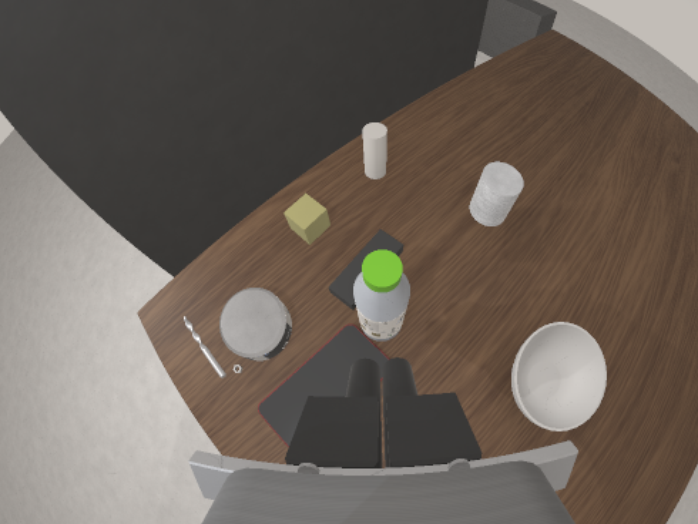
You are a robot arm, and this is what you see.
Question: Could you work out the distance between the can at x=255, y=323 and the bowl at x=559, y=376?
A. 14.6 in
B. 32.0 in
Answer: A

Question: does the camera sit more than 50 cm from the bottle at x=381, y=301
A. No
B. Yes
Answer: A

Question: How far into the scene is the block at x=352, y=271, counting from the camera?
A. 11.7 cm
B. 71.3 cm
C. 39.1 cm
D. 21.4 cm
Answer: C

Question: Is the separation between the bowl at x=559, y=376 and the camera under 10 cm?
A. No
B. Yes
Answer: A

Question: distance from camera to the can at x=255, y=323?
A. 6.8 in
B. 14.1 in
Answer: B

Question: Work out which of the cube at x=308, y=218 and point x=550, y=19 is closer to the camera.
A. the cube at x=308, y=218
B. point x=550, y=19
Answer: A

